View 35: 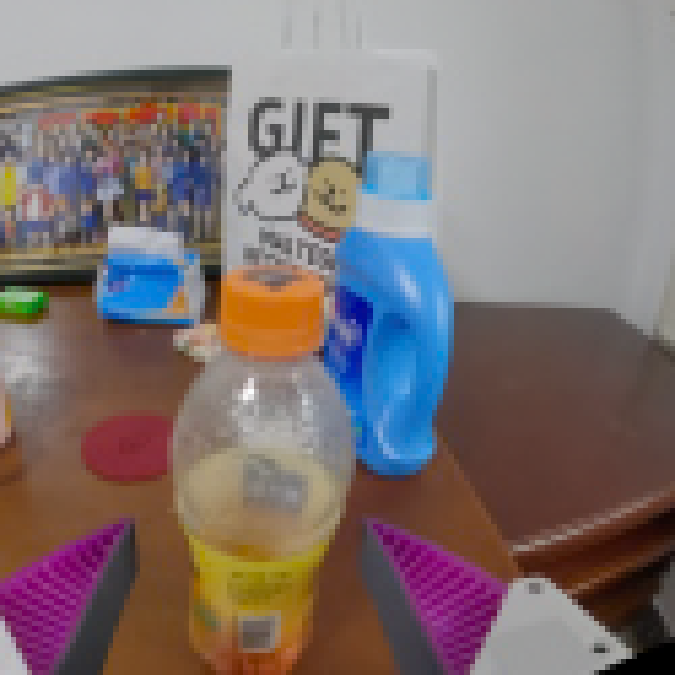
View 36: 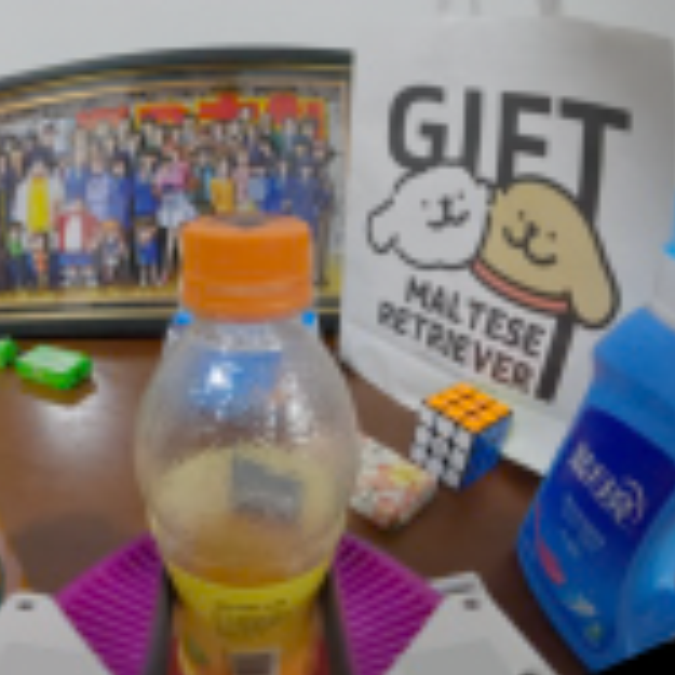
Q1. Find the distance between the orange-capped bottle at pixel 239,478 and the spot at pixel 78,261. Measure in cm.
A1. around 53.1 centimetres

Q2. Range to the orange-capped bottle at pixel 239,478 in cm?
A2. around 9.4 centimetres

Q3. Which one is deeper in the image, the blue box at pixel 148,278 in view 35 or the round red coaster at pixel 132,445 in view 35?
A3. the blue box

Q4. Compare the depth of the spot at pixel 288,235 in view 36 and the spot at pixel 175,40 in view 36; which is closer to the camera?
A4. the spot at pixel 288,235 in view 36

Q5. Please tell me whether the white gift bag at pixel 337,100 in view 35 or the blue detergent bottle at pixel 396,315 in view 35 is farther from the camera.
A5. the white gift bag

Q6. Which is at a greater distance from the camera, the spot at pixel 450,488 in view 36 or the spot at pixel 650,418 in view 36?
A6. the spot at pixel 450,488 in view 36

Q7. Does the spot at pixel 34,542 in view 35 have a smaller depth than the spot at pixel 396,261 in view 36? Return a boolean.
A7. true

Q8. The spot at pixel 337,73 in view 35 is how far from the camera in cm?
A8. around 46.1 centimetres

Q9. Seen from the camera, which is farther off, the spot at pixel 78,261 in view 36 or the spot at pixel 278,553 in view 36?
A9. the spot at pixel 78,261 in view 36

